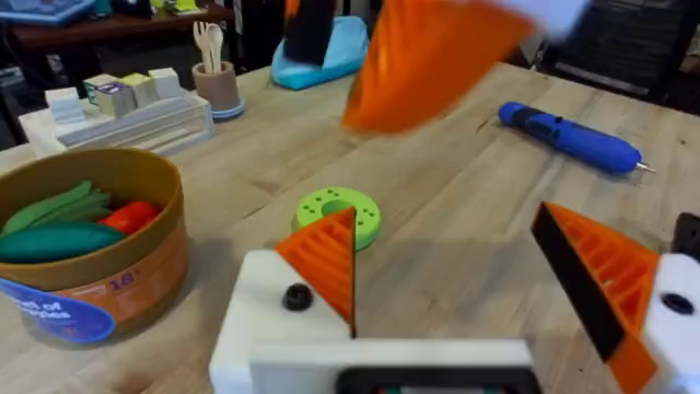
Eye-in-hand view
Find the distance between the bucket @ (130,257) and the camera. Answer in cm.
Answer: Depth: 26.3cm.
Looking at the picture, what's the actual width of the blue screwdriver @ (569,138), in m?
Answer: Approximately 0.044m.
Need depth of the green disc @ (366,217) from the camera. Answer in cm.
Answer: Approximately 41.2cm.
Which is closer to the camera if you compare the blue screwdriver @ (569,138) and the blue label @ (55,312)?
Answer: Looks like the blue label.
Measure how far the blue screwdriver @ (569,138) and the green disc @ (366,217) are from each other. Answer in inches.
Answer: It's about 13.7in.
